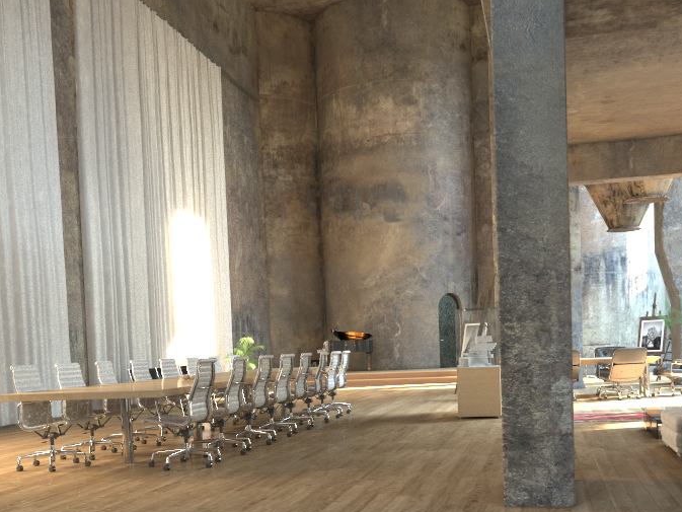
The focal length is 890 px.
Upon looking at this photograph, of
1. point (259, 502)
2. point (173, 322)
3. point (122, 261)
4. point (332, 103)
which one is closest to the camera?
point (259, 502)

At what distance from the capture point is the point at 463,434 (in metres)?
10.2

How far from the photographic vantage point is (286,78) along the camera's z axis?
96.4ft

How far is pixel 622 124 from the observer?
12.2 meters

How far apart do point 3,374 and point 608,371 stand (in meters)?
10.0

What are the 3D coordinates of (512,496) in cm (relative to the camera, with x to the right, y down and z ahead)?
(111, 153, 557)

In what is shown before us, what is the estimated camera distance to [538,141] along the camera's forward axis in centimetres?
575

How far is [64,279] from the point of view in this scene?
16020 mm

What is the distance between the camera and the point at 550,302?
5641mm

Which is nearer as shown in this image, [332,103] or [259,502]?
[259,502]

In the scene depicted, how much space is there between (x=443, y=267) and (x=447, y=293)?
85 cm

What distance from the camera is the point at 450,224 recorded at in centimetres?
2778

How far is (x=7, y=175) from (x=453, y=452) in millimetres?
9388

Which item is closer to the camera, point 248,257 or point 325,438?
point 325,438

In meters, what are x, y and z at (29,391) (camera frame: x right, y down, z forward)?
(-3.07, 1.33, 8.68)

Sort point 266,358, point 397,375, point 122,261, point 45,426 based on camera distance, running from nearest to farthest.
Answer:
point 45,426 < point 266,358 < point 122,261 < point 397,375

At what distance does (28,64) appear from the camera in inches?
616

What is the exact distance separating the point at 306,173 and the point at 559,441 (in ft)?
79.9

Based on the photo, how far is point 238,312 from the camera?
25.4 m

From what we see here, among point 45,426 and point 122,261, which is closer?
point 45,426

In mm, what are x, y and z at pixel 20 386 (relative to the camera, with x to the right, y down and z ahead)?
(-3118, 1262, 8575)

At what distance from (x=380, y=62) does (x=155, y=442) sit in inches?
760

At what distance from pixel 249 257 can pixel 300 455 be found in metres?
18.3
